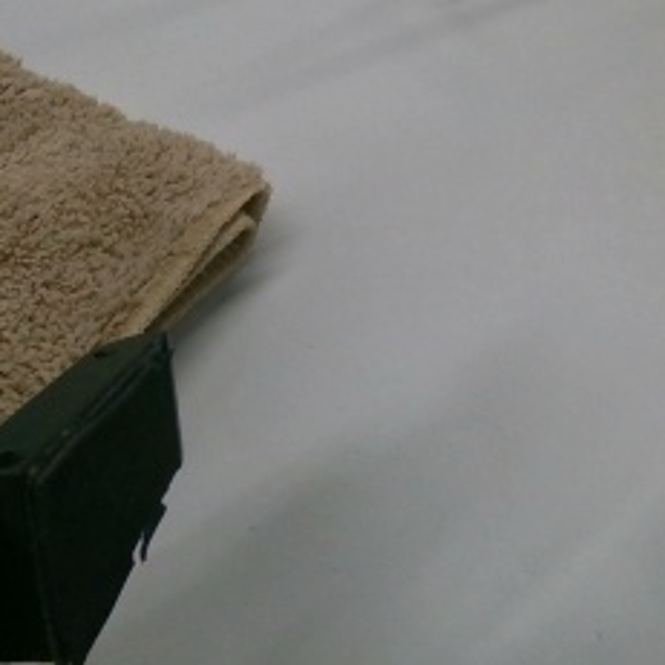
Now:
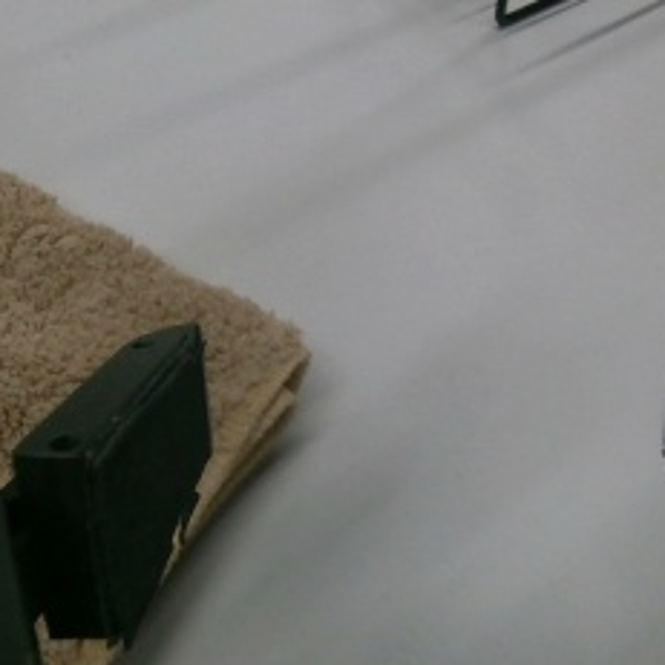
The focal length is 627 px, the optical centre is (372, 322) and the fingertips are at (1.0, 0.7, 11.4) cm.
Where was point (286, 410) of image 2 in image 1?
[246, 234]
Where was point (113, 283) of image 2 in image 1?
[78, 129]
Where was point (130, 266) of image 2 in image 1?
[95, 116]
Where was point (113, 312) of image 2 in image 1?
[77, 153]
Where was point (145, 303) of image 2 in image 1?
[109, 141]
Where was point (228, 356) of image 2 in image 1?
[191, 180]
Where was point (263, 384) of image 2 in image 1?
[224, 202]
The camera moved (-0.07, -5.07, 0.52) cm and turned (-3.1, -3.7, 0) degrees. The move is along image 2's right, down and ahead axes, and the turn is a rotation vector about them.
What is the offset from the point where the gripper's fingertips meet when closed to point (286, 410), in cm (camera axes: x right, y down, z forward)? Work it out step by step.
Match in image 1: (246, 234)
Lens distortion: small
Corrected for the turn = (246, 234) rotated by (3.1, 3.7, 0) degrees = (287, 200)
Disparity in y = 200 - 410 = -210 px
Pixels from centre = 200 - 322 = -122 px
Depth = (focal length · move down - pixels from centre · move ahead) / disparity = (627 · (-5.07) - (-122) · 0.52) / (-210) = (-3178.89 - (-63.44)) / (-210) = -3115.45 / (-210) = 14.8 cm
Right of the camera = (x - centre x) · depth / focal length = (286 - 372) · 14.8 / 627 = -2.0 cm
Down from the camera = (y - centre y) · depth / focal length = (410 - 322) · 14.8 / 627 = 2.1 cm
From the fingertips = (right, down, depth) - fingertips = (-2.0, 2.1, 14.8) - (1.0, 0.7, 11.4) = (-3.0, 1.4, 3.4) cm
Between the fingers? no
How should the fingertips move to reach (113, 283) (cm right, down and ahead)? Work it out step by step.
Match in image 1: (78, 129)
Lens distortion: small
Corrected for the turn = (78, 129) rotated by (3.1, 3.7, 0) degrees = (121, 97)
Disparity in y = 97 - 283 = -186 px
Pixels from centre = 97 - 322 = -225 px
Depth = (focal length · move down - pixels from centre · move ahead) / disparity = (627 · (-5.07) - (-225) · 0.52) / (-186) = (-3178.89 - (-117)) / (-186) = -3061.89 / (-186) = 16.5 cm
Right of the camera = (x - centre x) · depth / focal length = (113 - 372) · 16.5 / 627 = -6.8 cm
Down from the camera = (y - centre y) · depth / focal length = (283 - 322) · 16.5 / 627 = -1.0 cm
From the fingertips = (right, down, depth) - fingertips = (-6.8, -1.0, 16.5) - (1.0, 0.7, 11.4) = (-7.8, -1.7, 5.1) cm
Between the fingers? no
